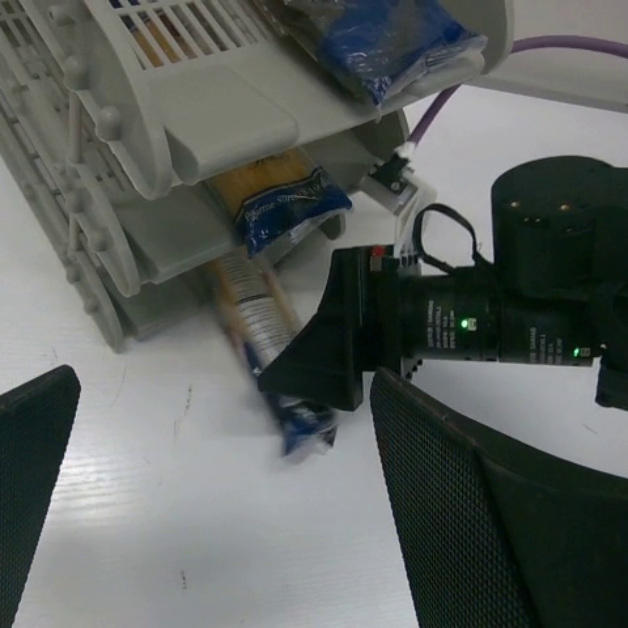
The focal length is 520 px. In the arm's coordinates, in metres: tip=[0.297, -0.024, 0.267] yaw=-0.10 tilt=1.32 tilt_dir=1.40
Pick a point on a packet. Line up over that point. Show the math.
Packet: at (261, 323)
Spot straight below the gripper: (131, 481)
Gap right in the picture ≈ 0.083 m
Gap up in the picture ≈ 0.116 m
Picture right, in the arm's axes = (cos(yaw), sin(yaw)) = (cos(-0.10), sin(-0.10)) = (0.995, -0.100)
Picture up, in the arm's axes = (-sin(yaw), cos(yaw)) = (0.100, 0.995)
Move = gap right × picture right + gap up × picture up = 0.083 × (0.995, -0.100) + 0.116 × (0.100, 0.995) = (0.094, 0.107) m
Target = tip + move = (0.297, -0.024) + (0.094, 0.107) = (0.391, 0.083) m
Length of the move = √(0.094² + 0.107²) = 0.142 m
Already lined up (within 0.02 m)? 0.142 ≥ 0.02, so no
